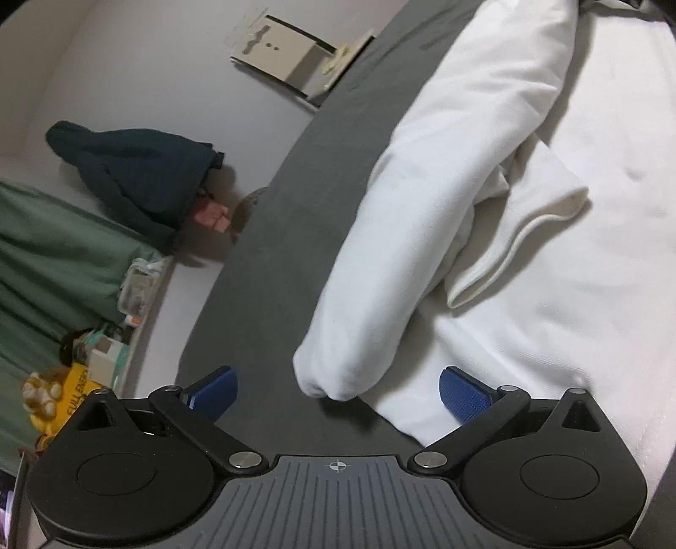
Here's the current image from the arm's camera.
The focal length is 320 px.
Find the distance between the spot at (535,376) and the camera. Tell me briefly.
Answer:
It's roughly 14.7 centimeters from the lens.
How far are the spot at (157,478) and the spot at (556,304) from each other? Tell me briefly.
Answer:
I get 18.9 centimeters.
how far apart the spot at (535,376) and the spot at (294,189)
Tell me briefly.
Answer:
About 62.6 centimeters apart.
